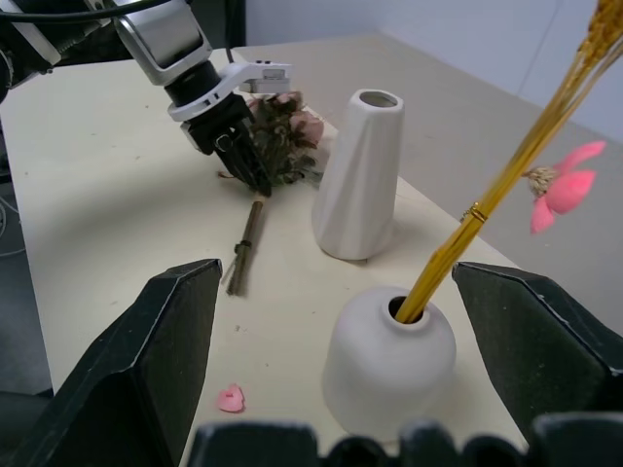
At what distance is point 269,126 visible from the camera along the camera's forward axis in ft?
1.426

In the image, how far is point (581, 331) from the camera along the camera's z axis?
0.063 m

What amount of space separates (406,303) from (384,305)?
0.038 ft

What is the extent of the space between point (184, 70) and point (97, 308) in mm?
206

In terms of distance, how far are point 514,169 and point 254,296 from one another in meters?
0.218

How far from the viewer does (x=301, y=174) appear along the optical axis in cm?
44.8

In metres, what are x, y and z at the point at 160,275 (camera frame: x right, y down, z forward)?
(-0.030, 0.009, 0.078)

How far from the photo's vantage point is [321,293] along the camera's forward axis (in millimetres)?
329

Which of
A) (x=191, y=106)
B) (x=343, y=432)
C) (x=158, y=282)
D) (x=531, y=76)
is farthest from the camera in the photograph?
(x=531, y=76)

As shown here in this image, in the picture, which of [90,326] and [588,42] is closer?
[588,42]

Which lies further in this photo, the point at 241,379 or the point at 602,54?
the point at 241,379

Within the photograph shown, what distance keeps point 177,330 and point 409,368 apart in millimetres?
157

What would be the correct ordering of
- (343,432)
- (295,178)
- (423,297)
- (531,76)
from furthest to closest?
(531,76), (295,178), (343,432), (423,297)

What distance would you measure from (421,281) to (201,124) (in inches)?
9.91

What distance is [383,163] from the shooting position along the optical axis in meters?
0.301

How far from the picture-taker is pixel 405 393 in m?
0.201

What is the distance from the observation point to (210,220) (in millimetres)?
378

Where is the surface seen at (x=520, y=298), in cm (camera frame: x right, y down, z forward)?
(4.1, 1.3, 7.4)

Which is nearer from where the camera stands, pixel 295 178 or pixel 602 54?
pixel 602 54

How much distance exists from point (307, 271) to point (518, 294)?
0.900ft

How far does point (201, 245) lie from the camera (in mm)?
353

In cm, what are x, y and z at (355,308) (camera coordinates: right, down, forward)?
(2.7, 4.4, 22.2)

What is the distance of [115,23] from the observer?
279mm
